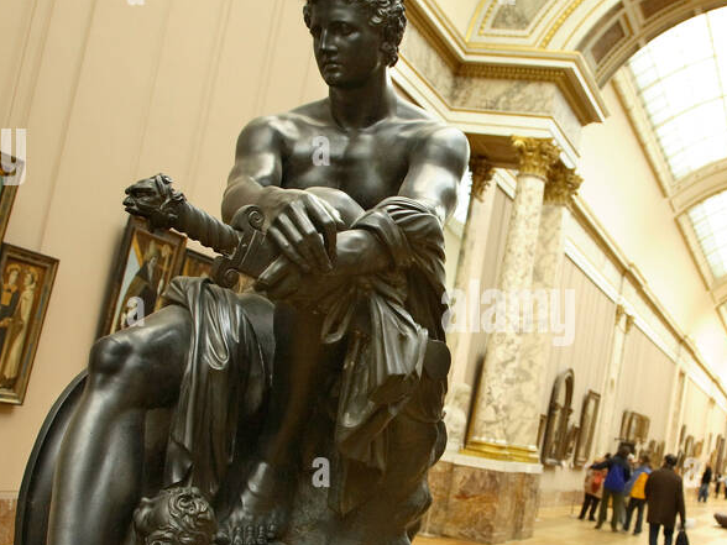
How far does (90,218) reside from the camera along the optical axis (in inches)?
296

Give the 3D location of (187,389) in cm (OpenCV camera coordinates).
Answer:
(-40, 28, 212)

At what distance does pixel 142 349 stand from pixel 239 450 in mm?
473

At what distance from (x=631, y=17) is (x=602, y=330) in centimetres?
958

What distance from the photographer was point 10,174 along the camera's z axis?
6.71 meters

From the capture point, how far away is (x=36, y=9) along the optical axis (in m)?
6.94

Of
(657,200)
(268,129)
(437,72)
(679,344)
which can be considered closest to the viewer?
(268,129)

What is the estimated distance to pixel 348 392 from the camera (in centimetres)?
228

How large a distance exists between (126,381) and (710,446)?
45714mm

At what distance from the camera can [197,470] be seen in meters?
2.13

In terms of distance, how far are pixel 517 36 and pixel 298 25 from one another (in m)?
4.84

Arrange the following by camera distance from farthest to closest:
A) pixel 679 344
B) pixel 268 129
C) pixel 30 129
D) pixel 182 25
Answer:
pixel 679 344
pixel 182 25
pixel 30 129
pixel 268 129

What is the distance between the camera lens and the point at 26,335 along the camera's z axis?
699 centimetres

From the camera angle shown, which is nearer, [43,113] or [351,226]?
[351,226]

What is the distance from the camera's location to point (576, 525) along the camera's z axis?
55.4 ft

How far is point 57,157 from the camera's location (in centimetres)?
717

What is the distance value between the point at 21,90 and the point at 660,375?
86.4 ft

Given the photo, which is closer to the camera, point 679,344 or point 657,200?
point 657,200

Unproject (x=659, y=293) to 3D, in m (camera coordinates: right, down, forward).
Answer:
(9.46, 0.64, 27.10)

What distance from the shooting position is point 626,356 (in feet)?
79.0

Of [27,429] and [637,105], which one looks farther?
[637,105]

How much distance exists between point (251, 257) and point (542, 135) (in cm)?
1112

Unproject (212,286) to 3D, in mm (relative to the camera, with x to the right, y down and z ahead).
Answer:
(-374, 42, 2346)
